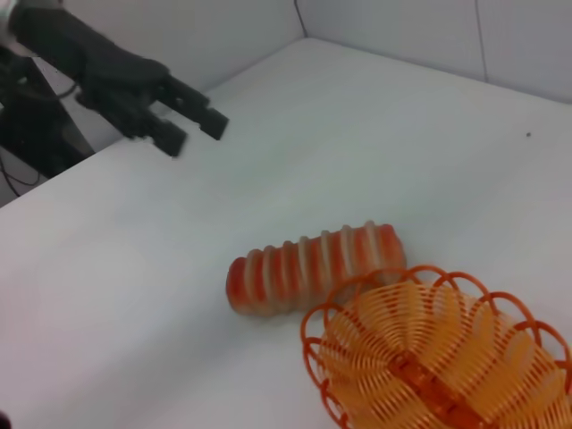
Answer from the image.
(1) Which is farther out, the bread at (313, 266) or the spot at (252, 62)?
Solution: the spot at (252, 62)
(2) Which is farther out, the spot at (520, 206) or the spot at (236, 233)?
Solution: the spot at (236, 233)
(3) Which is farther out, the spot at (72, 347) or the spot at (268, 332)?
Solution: the spot at (72, 347)
